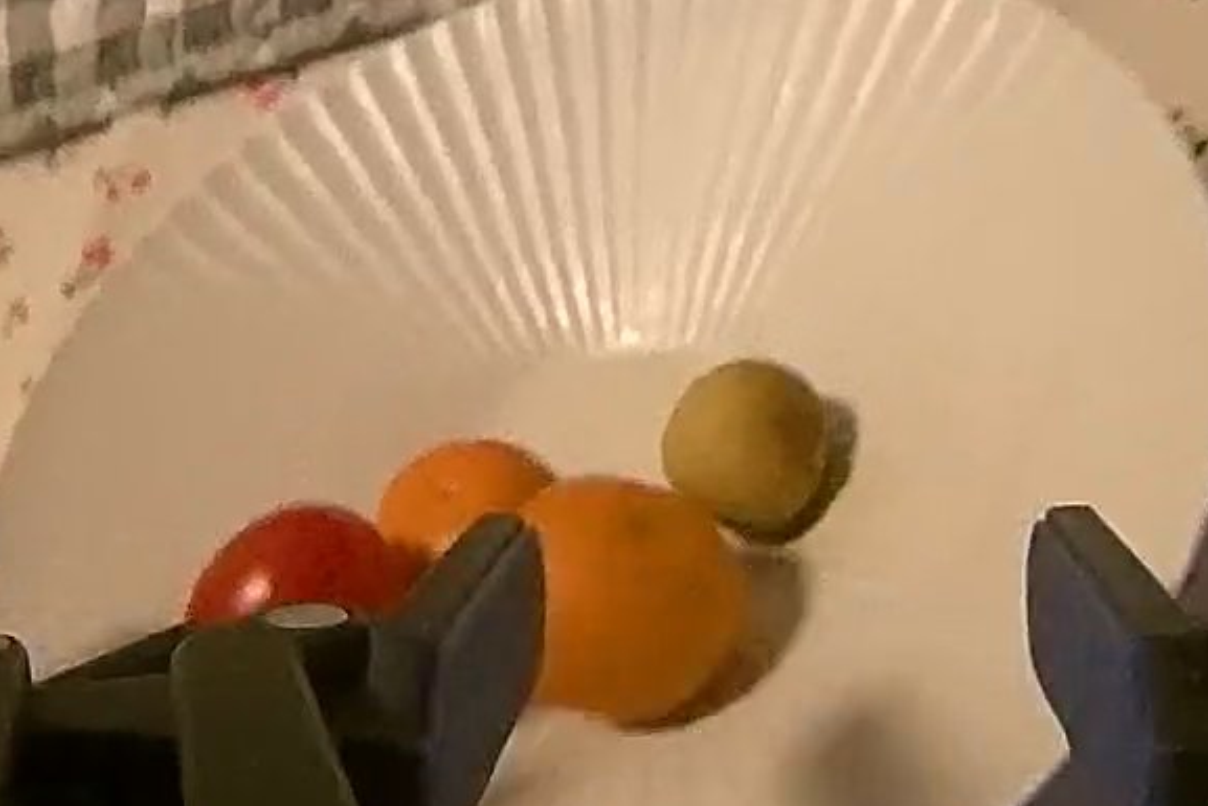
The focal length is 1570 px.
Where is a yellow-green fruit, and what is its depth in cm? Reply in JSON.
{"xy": [744, 446], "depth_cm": 23.9}
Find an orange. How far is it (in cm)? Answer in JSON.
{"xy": [639, 578], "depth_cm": 21.6}
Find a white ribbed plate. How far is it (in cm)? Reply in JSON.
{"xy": [871, 172], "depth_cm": 27.4}
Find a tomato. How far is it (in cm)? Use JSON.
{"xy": [315, 551], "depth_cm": 21.3}
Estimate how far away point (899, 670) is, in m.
0.205
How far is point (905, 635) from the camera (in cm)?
21.3
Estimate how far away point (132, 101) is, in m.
0.394
